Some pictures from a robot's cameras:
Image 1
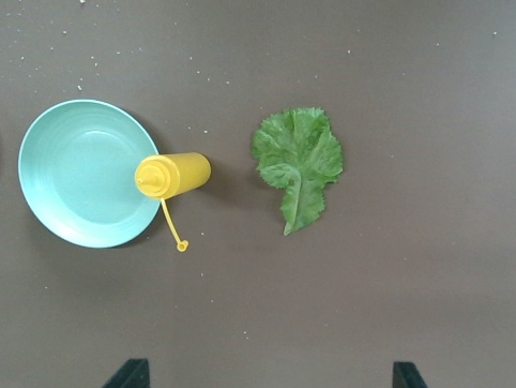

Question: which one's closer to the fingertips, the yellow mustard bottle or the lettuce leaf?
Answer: The yellow mustard bottle.

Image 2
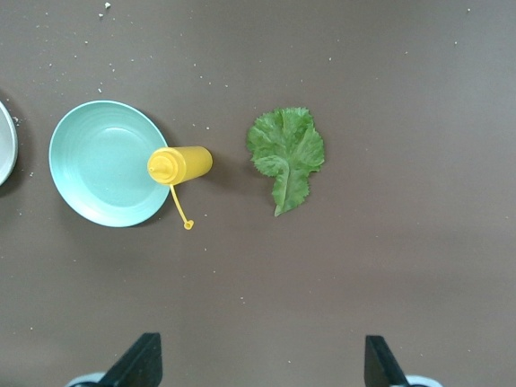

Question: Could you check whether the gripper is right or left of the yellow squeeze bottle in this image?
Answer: Right.

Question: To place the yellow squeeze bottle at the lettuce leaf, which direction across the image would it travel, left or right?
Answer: Right.

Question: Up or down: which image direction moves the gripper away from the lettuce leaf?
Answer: Down.

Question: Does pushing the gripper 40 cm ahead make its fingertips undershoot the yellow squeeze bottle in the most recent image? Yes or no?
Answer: No.

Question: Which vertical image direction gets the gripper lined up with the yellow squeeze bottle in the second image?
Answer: Up.

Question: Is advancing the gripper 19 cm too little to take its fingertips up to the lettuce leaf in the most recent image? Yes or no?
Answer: Yes.

